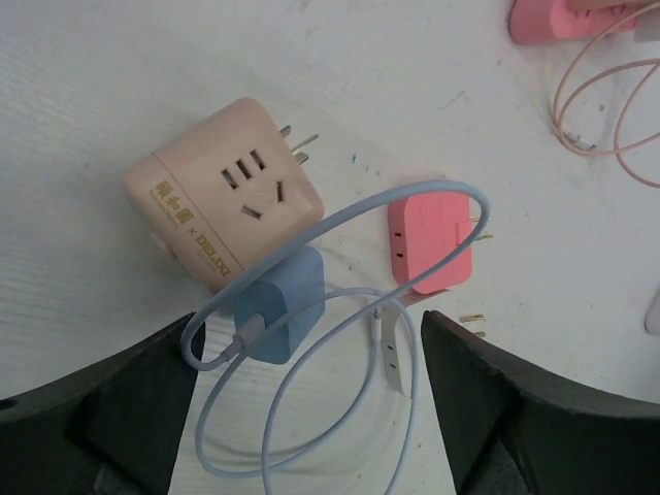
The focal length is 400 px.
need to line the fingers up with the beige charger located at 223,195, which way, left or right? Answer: Confirmed: left.
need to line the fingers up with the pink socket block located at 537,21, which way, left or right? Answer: Confirmed: right.
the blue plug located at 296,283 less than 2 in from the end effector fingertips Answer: yes
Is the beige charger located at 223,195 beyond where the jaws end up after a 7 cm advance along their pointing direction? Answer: no
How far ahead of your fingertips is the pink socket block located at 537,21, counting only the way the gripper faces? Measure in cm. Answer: Around 19.8 cm to go.
